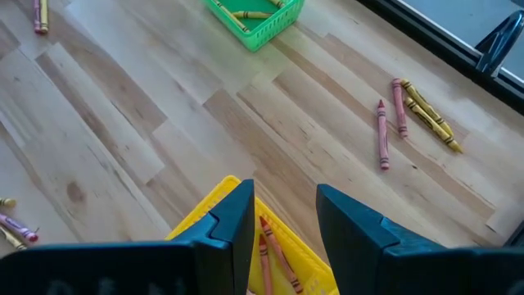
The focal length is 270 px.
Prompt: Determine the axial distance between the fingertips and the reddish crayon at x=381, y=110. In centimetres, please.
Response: 23.9

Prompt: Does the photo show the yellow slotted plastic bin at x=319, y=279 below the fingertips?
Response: yes

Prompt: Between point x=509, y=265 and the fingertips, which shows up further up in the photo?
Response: the fingertips

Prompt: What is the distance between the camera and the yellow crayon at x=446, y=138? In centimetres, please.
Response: 32.3

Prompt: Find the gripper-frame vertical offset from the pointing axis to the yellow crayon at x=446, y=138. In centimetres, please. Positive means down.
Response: +4.7

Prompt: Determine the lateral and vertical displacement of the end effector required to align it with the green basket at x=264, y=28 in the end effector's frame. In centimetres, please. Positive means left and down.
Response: (+1.4, -7.9)

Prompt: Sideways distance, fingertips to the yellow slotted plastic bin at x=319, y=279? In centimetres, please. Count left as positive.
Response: -4.3

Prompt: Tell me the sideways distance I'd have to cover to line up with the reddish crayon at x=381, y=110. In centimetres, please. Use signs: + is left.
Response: -13.5

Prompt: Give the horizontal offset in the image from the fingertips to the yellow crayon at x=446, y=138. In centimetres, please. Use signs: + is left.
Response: -20.9

